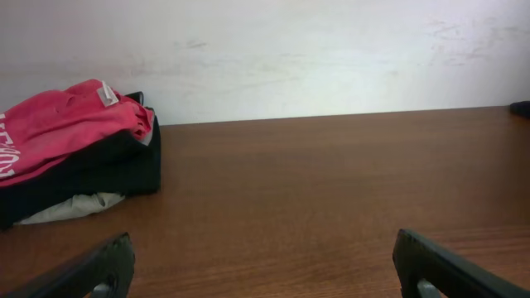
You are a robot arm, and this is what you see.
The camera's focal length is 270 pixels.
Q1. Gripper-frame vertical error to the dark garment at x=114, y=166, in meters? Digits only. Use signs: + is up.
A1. -0.116

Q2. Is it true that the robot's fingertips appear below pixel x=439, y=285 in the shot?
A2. no

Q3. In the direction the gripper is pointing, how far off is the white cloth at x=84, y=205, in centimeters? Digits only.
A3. 20.0

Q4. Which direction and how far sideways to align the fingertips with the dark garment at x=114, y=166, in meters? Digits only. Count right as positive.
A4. -0.215

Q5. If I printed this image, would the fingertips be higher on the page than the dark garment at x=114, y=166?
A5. no

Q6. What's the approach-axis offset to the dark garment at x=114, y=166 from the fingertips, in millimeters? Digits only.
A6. 259

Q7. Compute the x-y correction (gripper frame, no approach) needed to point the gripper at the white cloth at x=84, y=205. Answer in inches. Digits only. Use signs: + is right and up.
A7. [-9.1, -5.5]

